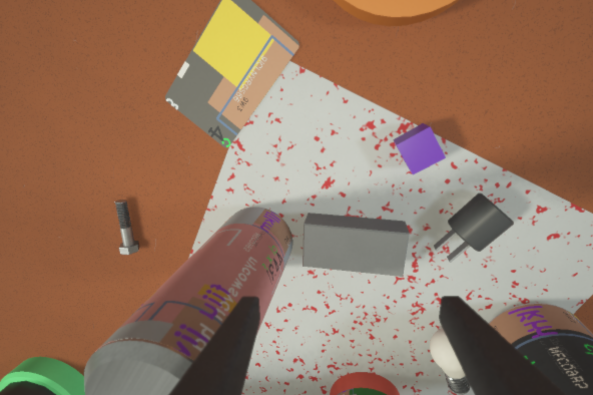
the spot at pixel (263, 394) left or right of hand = left
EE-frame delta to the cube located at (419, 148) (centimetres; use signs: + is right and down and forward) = [4.6, -4.8, 8.0]
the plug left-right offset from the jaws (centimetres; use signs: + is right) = 8.4
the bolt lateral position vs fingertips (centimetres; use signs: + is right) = -16.2
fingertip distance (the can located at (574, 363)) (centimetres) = 15.3
